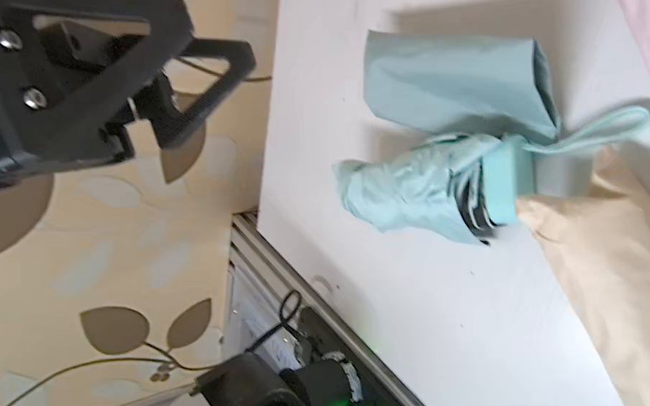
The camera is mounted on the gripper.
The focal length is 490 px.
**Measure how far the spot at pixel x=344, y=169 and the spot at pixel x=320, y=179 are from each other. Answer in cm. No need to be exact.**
11 cm

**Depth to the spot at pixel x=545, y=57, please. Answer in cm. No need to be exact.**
30 cm

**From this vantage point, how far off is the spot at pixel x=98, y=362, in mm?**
737 mm

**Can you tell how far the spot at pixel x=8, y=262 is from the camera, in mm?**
621 mm

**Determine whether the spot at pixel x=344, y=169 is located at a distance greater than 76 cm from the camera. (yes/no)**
no

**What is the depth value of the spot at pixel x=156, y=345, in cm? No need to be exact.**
78 cm

